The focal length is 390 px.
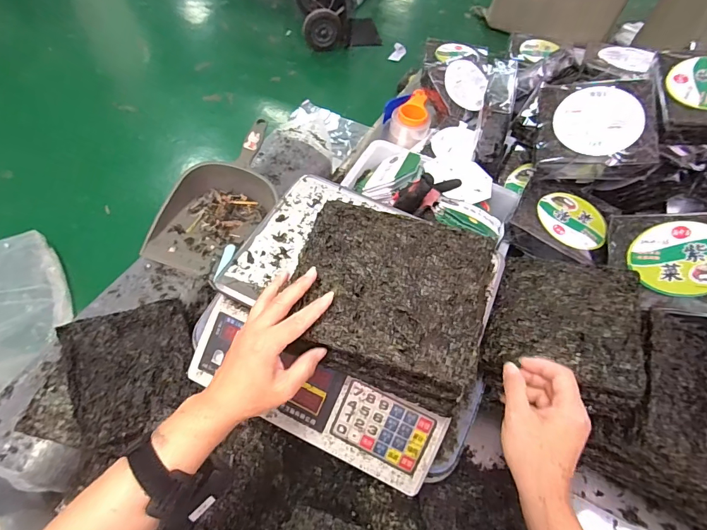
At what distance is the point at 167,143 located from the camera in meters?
2.128

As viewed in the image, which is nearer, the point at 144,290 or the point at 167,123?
the point at 144,290

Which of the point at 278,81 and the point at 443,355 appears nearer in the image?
the point at 443,355

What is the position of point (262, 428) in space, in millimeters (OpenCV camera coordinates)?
(-145, 261, 622)

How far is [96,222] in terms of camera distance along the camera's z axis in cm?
168.7

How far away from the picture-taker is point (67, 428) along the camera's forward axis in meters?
0.568

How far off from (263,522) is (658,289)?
708 millimetres

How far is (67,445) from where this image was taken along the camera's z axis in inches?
22.30

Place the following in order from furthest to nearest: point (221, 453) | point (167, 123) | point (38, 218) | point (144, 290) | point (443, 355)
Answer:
point (167, 123), point (38, 218), point (144, 290), point (221, 453), point (443, 355)

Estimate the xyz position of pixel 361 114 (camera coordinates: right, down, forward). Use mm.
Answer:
(53, -1045, 2712)

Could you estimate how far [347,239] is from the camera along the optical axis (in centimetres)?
43.6

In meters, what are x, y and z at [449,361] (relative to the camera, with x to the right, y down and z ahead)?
(0.090, 0.090, 0.366)

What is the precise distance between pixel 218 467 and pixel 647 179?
96.4cm

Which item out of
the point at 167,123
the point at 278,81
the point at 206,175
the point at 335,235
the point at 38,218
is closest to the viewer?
the point at 335,235

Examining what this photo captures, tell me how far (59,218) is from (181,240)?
137.0 cm

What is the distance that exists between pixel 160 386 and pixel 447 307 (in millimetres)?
483

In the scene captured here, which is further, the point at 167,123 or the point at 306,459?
the point at 167,123

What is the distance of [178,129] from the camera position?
7.235ft

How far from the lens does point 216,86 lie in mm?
2350

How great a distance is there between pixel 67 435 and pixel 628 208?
1133 millimetres

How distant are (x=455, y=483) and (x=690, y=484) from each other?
0.981 ft

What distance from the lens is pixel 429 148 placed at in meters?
1.034

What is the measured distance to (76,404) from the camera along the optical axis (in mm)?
577
